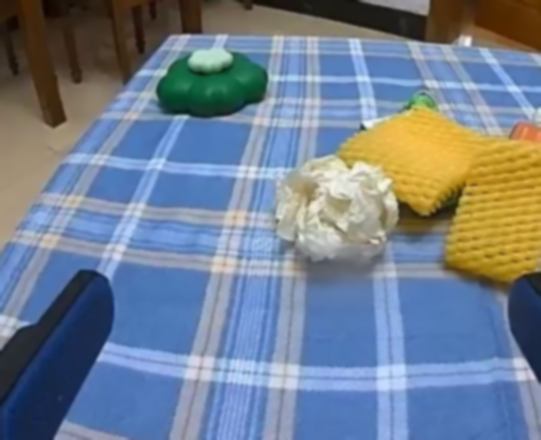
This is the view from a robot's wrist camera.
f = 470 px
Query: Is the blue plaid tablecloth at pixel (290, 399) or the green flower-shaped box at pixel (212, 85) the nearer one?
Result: the blue plaid tablecloth
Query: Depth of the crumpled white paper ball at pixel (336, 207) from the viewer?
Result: around 232 millimeters
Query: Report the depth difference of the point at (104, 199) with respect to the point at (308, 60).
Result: around -158 millimeters
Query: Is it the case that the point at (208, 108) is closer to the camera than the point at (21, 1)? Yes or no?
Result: yes
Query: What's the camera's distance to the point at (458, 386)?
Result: around 191 millimeters
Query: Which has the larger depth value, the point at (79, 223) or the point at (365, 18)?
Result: the point at (365, 18)
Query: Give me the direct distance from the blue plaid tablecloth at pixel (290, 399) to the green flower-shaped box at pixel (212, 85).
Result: around 258 millimeters
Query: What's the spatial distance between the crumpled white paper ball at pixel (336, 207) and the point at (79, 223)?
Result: around 161 millimeters
